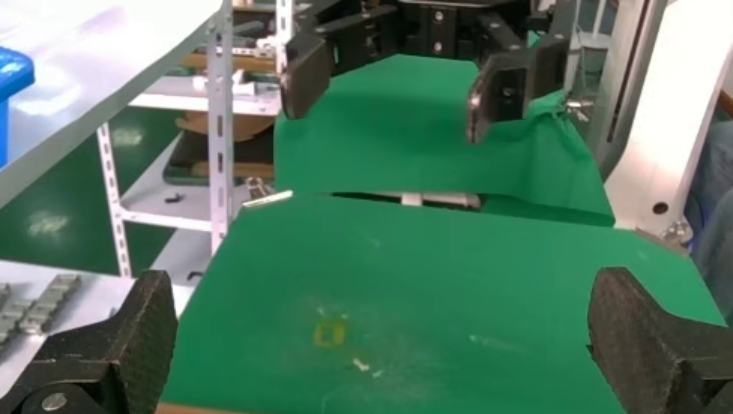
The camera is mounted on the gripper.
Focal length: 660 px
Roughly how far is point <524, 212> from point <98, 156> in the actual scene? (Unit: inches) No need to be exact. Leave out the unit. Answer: 78
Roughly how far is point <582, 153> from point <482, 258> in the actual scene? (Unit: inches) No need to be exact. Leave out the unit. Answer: 27
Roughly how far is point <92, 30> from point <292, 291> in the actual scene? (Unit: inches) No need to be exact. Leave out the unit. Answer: 14
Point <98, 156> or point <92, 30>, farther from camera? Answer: point <98, 156>
